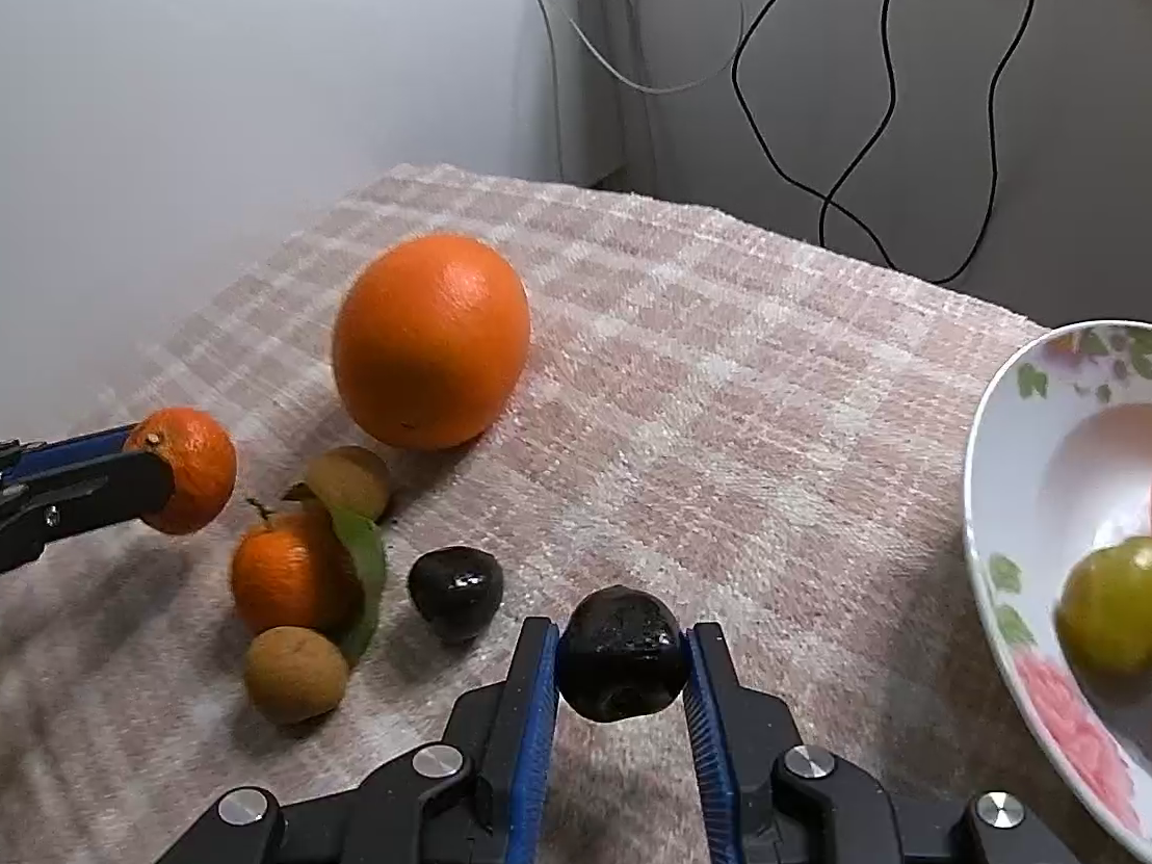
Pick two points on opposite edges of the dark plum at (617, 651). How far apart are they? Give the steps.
Actual span: about 2.5 cm
Edges: (605, 588), (631, 719)
Span in pixels = sqrt((631 - 605)^2 + (719 - 588)^2) = 134 px
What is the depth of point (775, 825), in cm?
7.1
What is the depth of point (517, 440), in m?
0.206
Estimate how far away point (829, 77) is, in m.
0.415
